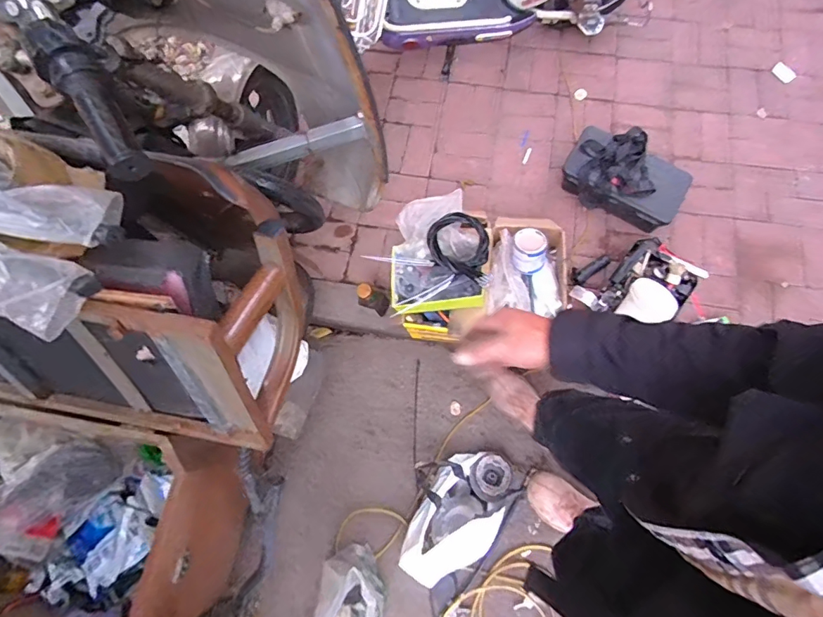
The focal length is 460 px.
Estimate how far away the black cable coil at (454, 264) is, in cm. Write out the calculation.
Endpoints: (457, 212), (457, 275)
Actual span ~ 15.6 cm
Span in pixels = 275 - 212 = 63 px
Depth = focal length * actual span / span in pixels = 460 * 15.6 / 63 = 113.9 cm
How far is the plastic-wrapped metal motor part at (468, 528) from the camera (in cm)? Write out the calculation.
Endpoints: (494, 452), (419, 584)
Actual span ~ 40.4 cm
Span in pixels = sqrt((494 - 419)**2 + (584 - 452)**2) = 152 px
Depth = focal length * actual span / span in pixels = 460 * 40.4 / 152 = 122.3 cm
